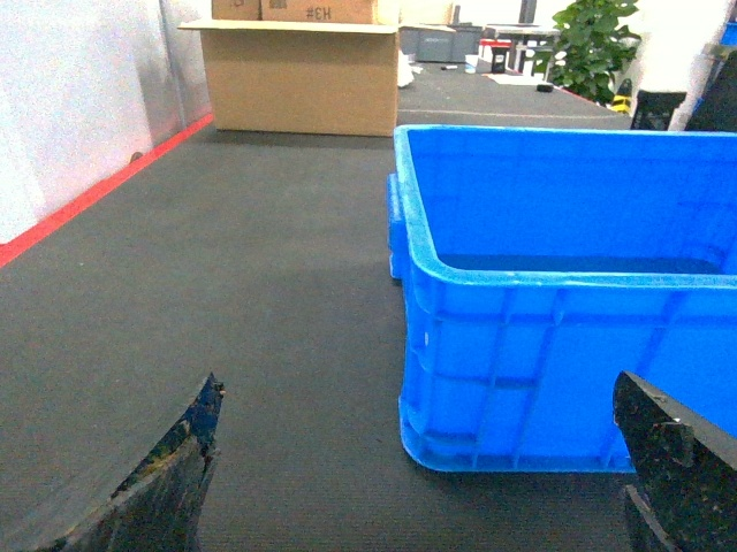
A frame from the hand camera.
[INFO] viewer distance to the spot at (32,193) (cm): 69
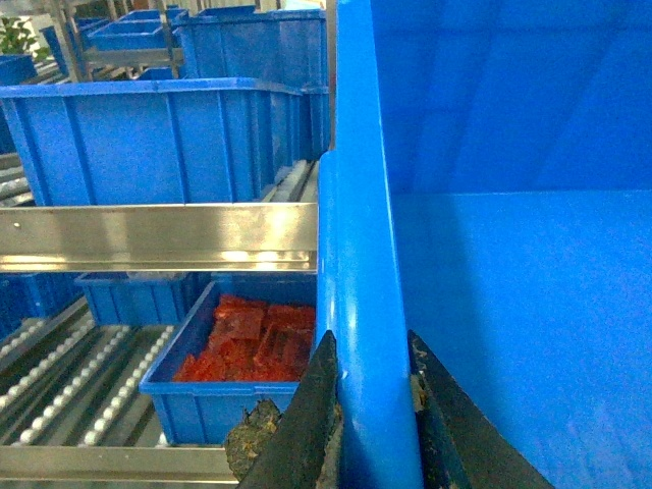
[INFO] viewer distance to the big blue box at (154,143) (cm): 54
